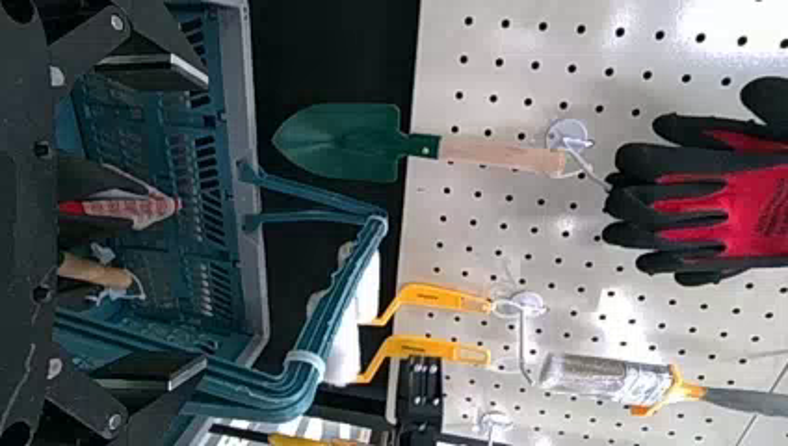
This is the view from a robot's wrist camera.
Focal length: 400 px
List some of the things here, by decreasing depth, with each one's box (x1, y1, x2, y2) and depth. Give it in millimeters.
- metal pegboard hook: [478, 411, 513, 446], 491 mm
- yellow paint roller frame: [366, 284, 492, 327], 421 mm
- metal pegboard hook: [492, 290, 548, 385], 413 mm
- blue plastic basket: [56, 0, 387, 422], 367 mm
- yellow paint roller frame: [357, 334, 491, 385], 357 mm
- metal pegboard hook: [546, 119, 610, 191], 341 mm
- white pegboard: [396, 0, 788, 446], 331 mm
- green garden trowel: [273, 104, 565, 182], 304 mm
- red black glove: [602, 78, 788, 286], 245 mm

